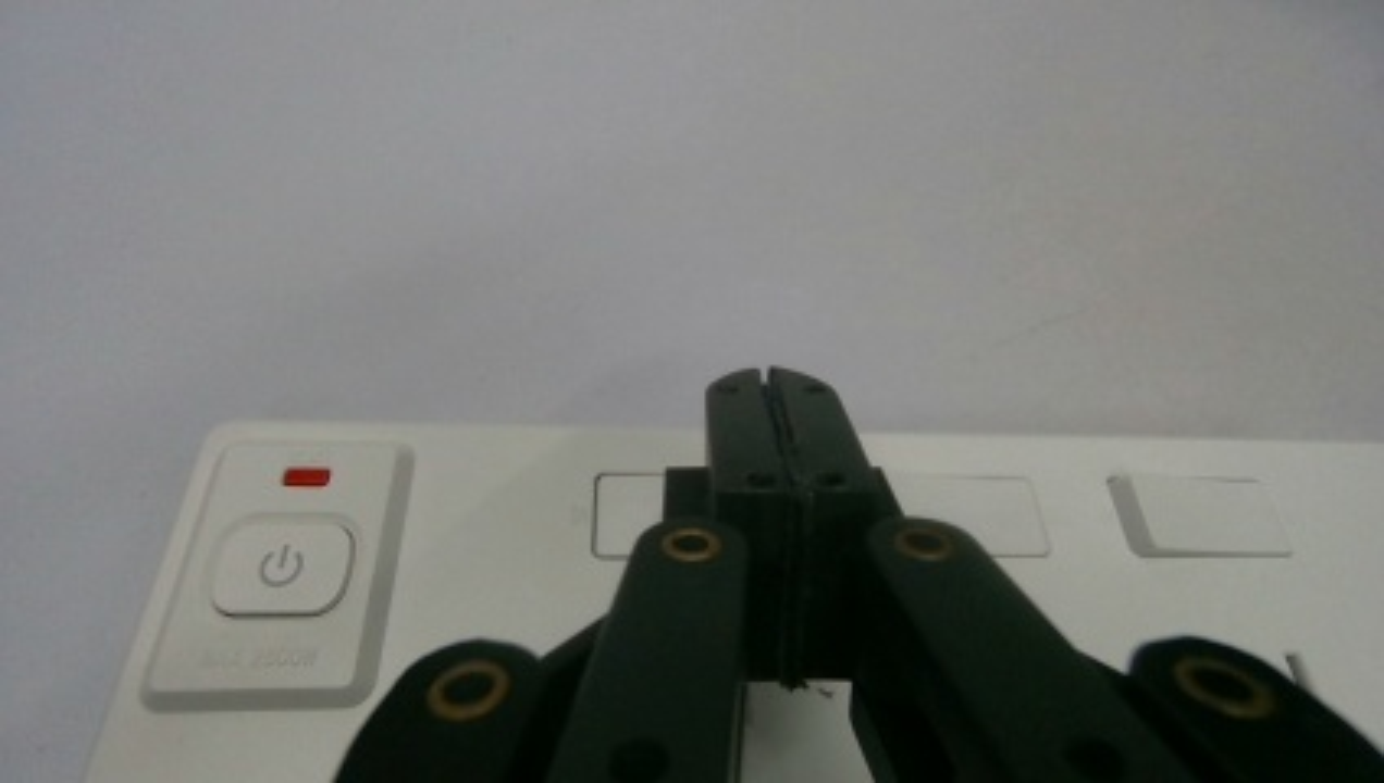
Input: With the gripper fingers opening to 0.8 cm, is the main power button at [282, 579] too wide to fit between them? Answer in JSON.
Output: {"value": true}
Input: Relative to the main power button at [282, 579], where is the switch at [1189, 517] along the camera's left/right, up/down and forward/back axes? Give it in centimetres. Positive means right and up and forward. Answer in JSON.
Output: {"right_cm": 14.1, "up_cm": 0.5, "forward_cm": 2.0}
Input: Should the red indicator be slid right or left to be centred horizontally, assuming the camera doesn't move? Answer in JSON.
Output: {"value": "right"}
